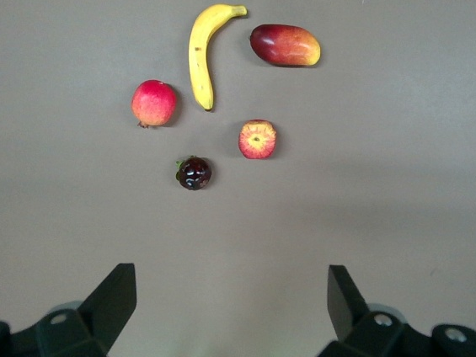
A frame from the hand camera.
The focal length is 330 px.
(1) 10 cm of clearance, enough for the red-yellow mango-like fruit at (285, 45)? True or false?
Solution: True.
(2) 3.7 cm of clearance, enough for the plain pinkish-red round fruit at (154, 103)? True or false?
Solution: False.
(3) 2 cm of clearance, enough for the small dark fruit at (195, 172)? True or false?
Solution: False.
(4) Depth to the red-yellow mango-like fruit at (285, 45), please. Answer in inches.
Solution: 21.3 in.
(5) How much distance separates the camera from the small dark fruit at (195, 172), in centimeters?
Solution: 58.2 cm.
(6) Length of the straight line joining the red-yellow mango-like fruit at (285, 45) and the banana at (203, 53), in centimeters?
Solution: 14.3 cm.
